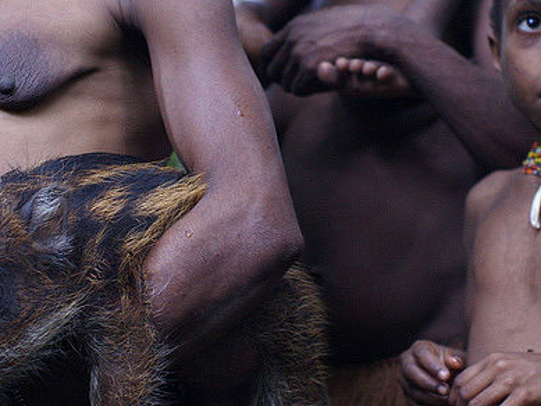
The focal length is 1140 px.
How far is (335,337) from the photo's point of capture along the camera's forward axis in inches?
90.8

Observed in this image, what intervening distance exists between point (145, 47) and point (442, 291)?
82 centimetres

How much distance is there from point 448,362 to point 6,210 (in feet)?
2.53

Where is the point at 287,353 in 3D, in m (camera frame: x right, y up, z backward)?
(0.03, -0.24, -1.82)

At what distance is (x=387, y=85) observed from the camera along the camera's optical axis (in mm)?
2137

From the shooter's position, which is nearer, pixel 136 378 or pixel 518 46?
pixel 136 378

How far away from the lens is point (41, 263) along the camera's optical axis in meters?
1.52

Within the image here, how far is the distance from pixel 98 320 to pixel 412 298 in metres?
0.88

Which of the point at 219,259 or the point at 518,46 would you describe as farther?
the point at 518,46

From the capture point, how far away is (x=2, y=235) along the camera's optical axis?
151 centimetres

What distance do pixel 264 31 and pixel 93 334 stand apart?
109 centimetres

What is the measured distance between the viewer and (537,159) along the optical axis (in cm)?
200

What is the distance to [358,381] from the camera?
2.30 meters

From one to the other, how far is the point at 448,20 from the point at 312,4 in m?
0.47

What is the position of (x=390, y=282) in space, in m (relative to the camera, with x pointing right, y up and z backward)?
(0.23, -0.16, -2.24)

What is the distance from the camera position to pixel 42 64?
1.73m

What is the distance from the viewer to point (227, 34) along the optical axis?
1716 mm

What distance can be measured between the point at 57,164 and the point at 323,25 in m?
0.74

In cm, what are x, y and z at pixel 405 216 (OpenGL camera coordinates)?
(27, -3, -227)

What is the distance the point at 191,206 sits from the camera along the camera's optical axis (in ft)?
5.30
